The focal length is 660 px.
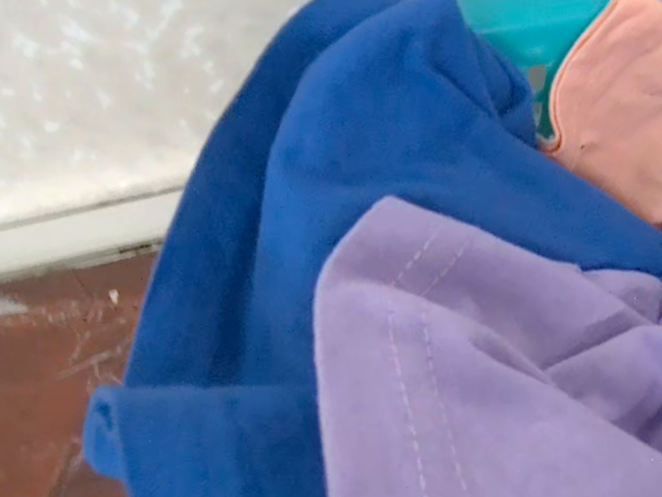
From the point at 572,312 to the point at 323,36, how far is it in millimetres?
89

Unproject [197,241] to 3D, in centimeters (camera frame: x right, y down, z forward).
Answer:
(-3.0, 0.0, 17.2)

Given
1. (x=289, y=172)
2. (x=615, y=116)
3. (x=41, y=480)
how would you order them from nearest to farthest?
(x=289, y=172), (x=615, y=116), (x=41, y=480)

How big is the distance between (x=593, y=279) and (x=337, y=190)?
0.072 meters

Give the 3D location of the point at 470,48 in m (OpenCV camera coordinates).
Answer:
(0.037, -0.047, 0.178)

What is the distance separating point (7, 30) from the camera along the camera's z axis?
26.4 cm

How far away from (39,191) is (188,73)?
0.298 feet

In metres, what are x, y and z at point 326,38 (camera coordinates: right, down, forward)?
(0.001, -0.047, 0.178)

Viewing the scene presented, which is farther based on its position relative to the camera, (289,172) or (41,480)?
(41,480)

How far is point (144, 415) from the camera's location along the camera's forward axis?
110 mm

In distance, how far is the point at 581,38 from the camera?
0.192m

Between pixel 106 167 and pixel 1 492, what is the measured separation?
0.435 feet

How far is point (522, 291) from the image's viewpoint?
0.473 ft

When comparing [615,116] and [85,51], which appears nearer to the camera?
[615,116]

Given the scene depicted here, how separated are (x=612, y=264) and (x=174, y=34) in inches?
7.07

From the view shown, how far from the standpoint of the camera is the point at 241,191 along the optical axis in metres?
0.174

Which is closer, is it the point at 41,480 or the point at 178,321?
the point at 178,321

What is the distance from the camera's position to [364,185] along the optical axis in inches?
6.23

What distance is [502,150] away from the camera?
17.6 centimetres

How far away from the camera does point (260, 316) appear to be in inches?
6.44

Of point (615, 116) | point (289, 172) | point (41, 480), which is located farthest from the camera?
point (41, 480)

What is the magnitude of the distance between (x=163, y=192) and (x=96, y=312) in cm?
6.6

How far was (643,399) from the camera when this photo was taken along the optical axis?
5.44 inches
